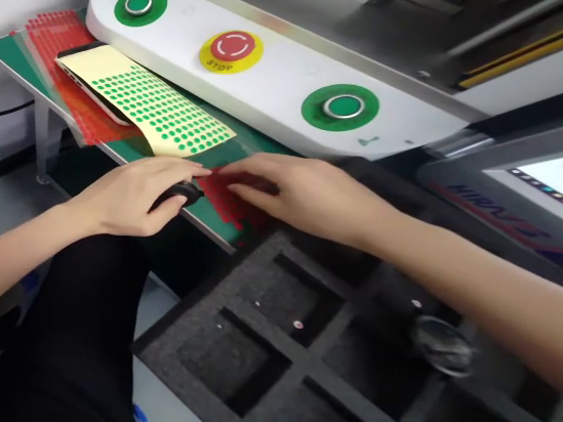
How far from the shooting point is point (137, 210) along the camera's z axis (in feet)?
0.875

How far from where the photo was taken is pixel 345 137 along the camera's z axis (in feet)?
1.322

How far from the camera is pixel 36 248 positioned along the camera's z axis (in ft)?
0.796

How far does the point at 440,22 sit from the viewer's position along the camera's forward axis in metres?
0.452

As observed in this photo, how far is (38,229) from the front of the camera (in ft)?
0.815

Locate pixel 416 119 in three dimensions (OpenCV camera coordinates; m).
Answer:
(0.110, -0.113, 0.411)

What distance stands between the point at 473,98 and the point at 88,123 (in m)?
0.320

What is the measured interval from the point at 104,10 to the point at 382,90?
0.981 feet

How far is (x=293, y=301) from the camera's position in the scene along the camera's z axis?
1.126ft

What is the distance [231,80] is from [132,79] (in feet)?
0.336

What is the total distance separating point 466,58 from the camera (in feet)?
1.405

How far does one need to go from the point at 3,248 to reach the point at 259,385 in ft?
0.747

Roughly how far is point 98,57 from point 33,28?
0.391 ft

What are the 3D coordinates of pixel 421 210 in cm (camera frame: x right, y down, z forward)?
(10.3, -0.6, 41.5)

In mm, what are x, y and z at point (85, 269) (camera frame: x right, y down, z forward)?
(-238, 127, 449)

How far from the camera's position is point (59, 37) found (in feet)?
1.044

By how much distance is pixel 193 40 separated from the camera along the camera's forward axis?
1.126 feet
